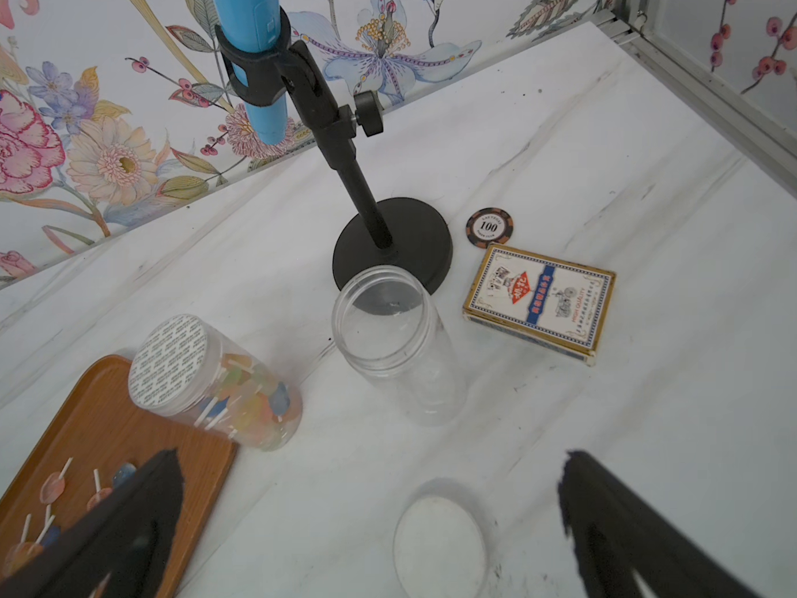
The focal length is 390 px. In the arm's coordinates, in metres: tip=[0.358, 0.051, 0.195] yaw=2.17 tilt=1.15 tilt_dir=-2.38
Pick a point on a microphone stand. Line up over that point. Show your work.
Microphone stand: pixel (389, 245)
Going straight down, the gripper lands at: (476, 537)
Offset right in the image ≈ -0.041 m
Offset up in the image ≈ 0.199 m
Image right, in the arm's axes = (cos(yaw), sin(yaw)) = (cos(2.17), sin(2.17)) = (-0.564, 0.826)
Image up, in the arm's axes = (-sin(yaw), cos(yaw)) = (-0.826, -0.564)
Move = offset right × image right + offset up × image up = -0.041 × (-0.564, 0.826) + 0.199 × (-0.826, -0.564) = (-0.141, -0.146) m
Goal = tip + move = (0.358, 0.051) + (-0.141, -0.146) = (0.217, -0.095) m
Distance to move = √((-0.141)² + (-0.146)²) = 0.203 m
Lined up to begin with (within 0.02 m)? 0.203 ≥ 0.02, so no
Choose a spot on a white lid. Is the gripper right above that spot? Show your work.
White lid: pixel (437, 544)
Going straight down, the gripper lands at: (476, 537)
Offset right in the image ≈ -0.022 m
Offset up in the image ≈ -0.003 m
Image right, in the arm's axes = (cos(yaw), sin(yaw)) = (cos(2.17), sin(2.17)) = (-0.564, 0.826)
Image up, in the arm's axes = (-sin(yaw), cos(yaw)) = (-0.826, -0.564)
Move = offset right × image right + offset up × image up = -0.022 × (-0.564, 0.826) + (-0.003) × (-0.826, -0.564) = (0.015, -0.016) m
Goal = tip + move = (0.358, 0.051) + (0.015, -0.016) = (0.373, 0.035) m
Distance to move = √(0.015² + (-0.016)²) = 0.022 m
Lined up (within 0.02 m)? 0.022 ≥ 0.02, so no
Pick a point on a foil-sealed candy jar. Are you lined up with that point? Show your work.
Foil-sealed candy jar: pixel (215, 384)
Going straight down, the gripper lands at: (476, 537)
Offset right in the image ≈ -0.127 m
Offset up in the image ≈ 0.066 m
Image right, in the arm's axes = (cos(yaw), sin(yaw)) = (cos(2.17), sin(2.17)) = (-0.564, 0.826)
Image up, in the arm's axes = (-sin(yaw), cos(yaw)) = (-0.826, -0.564)
Move = offset right × image right + offset up × image up = -0.127 × (-0.564, 0.826) + 0.066 × (-0.826, -0.564) = (0.017, -0.142) m
Goal = tip + move = (0.358, 0.051) + (0.017, -0.142) = (0.375, -0.091) m
Distance to move = √(0.017² + (-0.142)²) = 0.143 m
Lined up (within 0.02 m)? 0.143 ≥ 0.02, so no
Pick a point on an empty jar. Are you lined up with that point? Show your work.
Empty jar: pixel (399, 348)
Going straight down, the gripper lands at: (476, 537)
Offset right in the image ≈ -0.010 m
Offset up in the image ≈ 0.064 m
Image right, in the arm's axes = (cos(yaw), sin(yaw)) = (cos(2.17), sin(2.17)) = (-0.564, 0.826)
Image up, in the arm's axes = (-sin(yaw), cos(yaw)) = (-0.826, -0.564)
Move = offset right × image right + offset up × image up = -0.010 × (-0.564, 0.826) + 0.064 × (-0.826, -0.564) = (-0.047, -0.044) m
Goal = tip + move = (0.358, 0.051) + (-0.047, -0.044) = (0.311, 0.007) m
Distance to move = √((-0.047)² + (-0.044)²) = 0.064 m
Lined up (within 0.02 m)? 0.064 ≥ 0.02, so no
